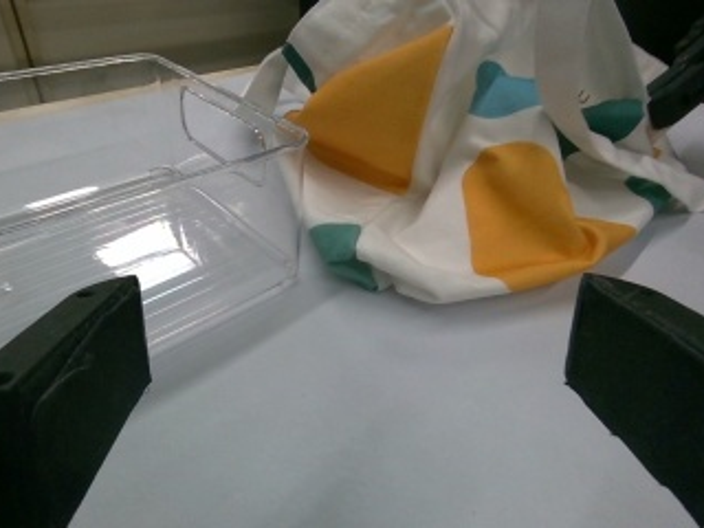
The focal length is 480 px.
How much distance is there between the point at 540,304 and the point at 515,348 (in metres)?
0.038

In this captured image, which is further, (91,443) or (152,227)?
(152,227)

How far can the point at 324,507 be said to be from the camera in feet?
0.519

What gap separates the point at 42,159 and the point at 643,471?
1.271 feet

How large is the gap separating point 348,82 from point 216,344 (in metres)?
0.167

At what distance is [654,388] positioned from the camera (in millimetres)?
77

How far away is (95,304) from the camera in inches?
2.94

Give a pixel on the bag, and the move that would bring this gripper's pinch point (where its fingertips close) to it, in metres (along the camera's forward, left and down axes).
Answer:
(507, 199), offset (0.143, -0.081, -0.041)

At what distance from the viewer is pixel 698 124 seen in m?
0.480

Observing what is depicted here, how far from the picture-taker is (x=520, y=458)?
18.3cm

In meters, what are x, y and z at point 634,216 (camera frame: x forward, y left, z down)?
(0.287, -0.161, -0.027)

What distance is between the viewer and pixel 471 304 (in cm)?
24.7

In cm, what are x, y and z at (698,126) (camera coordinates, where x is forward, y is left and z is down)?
(47.7, -32.4, -13.0)

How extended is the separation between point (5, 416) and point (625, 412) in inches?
3.70

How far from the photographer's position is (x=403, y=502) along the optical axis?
16.3 centimetres

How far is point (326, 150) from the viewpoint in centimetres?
29.9

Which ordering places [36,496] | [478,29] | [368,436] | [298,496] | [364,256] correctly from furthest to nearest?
[478,29] → [364,256] → [368,436] → [298,496] → [36,496]

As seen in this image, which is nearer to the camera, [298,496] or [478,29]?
[298,496]
